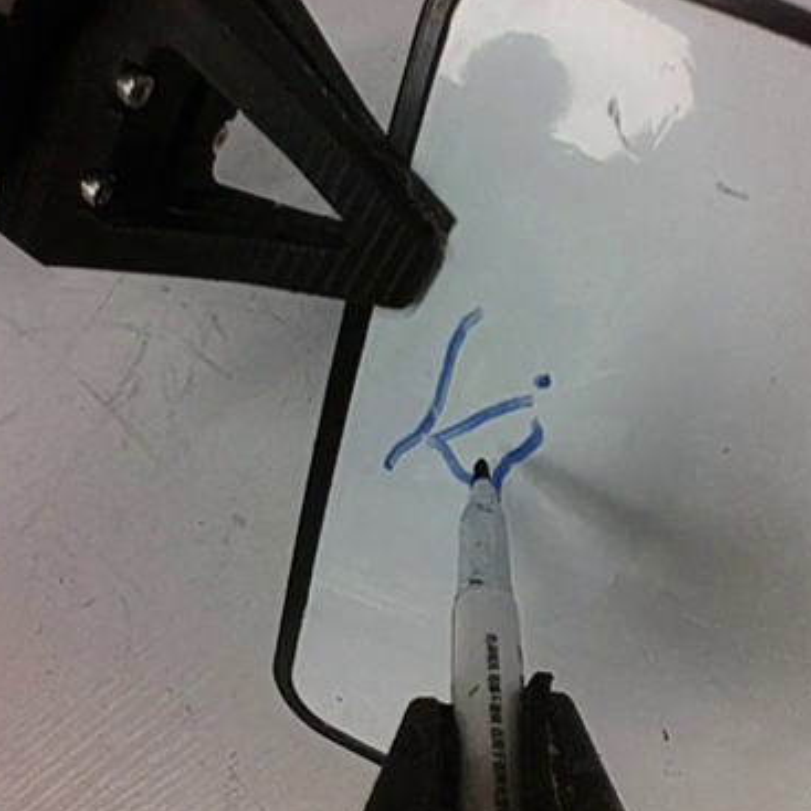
Across and up/down, how far is the white marker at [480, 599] from where the TCP is pointing? Roughly is fine. Answer: Left: 3 mm, then up: 12 mm.
Forward gap along the gripper's pointing direction between gripper tips and the white marker? Roughly is fine. Answer: 14 mm.
